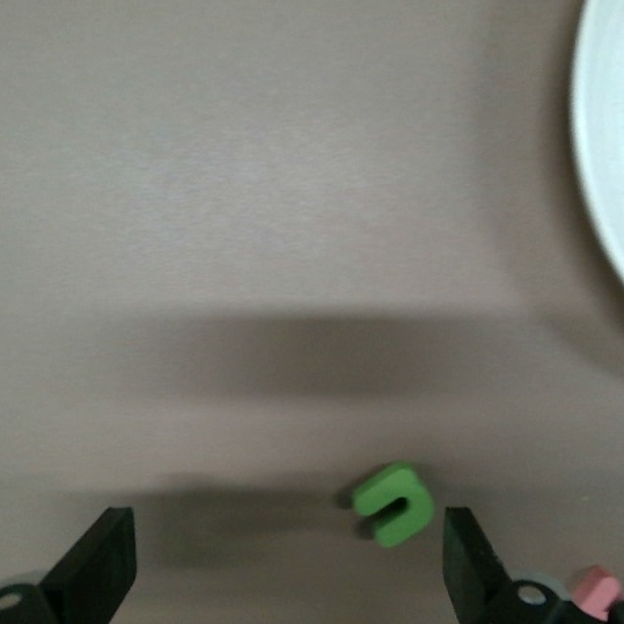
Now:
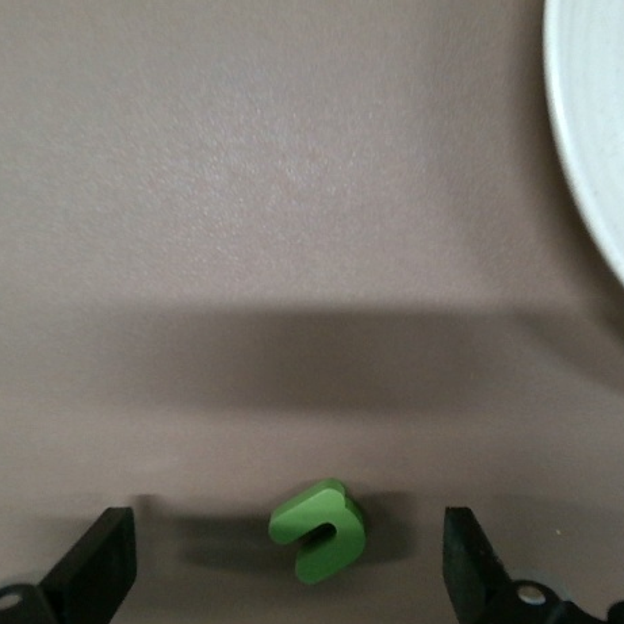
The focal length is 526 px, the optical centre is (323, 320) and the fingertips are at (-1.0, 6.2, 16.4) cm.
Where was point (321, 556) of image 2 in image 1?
[397, 525]
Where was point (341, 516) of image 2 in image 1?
[413, 491]
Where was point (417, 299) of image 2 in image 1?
[438, 300]
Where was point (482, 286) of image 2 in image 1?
[508, 291]
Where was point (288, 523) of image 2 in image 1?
[372, 498]
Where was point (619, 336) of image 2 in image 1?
out of view
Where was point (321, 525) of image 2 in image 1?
[397, 499]
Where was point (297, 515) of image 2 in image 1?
[378, 491]
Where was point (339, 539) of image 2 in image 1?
[411, 510]
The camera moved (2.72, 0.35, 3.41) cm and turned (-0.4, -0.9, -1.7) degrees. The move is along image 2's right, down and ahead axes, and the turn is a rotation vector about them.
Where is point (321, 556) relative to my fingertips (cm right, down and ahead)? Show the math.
Same point in image 1: (397, 525)
Lens distortion: small
Without the rotation = (397, 525) rotated by (0.4, 0.9, 1.7) degrees = (399, 523)
Shift in x = 399 - 321 = 78 px
Pixels from centre = 399 - 323 = 76 px
Depth = (focal length × move right - pixels from centre × move ahead) / shift = (526 × 2.72 - 76 × 3.41) / 78 = (1430.72 - 259.16) / 78 = 1171.56 / 78 = 15.0 cm
Right of the camera = (x - centre x) × depth / focal length = (321 - 323) × 15.0 / 526 = -0.1 cm
Down from the camera = (y - centre y) × depth / focal length = (556 - 320) × 15.0 / 526 = 6.7 cm
From the fingertips = (right, down, depth) - fingertips = (-0.1, 6.7, 15.0) - (-1.0, 6.2, 16.4) = (0.9, 0.5, -1.4) cm
Would the fingertips close on that exact spot? yes
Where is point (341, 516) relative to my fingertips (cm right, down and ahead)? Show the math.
Same point in image 1: (413, 491)
Lens distortion: small
Without the rotation = (413, 491) rotated by (0.4, 0.9, 1.7) degrees = (416, 490)
Shift in x = 416 - 341 = 75 px
Pixels from centre = 416 - 323 = 93 px
Depth = (focal length × move right - pixels from centre × move ahead) / shift = (526 × 2.72 - 93 × 3.41) / 75 = (1430.72 - 317.13) / 75 = 1113.59 / 75 = 14.8 cm
Right of the camera = (x - centre x) × depth / focal length = (341 - 323) × 14.8 / 526 = 0.5 cm
Down from the camera = (y - centre y) × depth / focal length = (516 - 320) × 14.8 / 526 = 5.5 cm
From the fingertips = (right, down, depth) - fingertips = (0.5, 5.5, 14.8) - (-1.0, 6.2, 16.4) = (1.5, -0.7, -1.6) cm
Would the fingertips close on that exact spot? yes
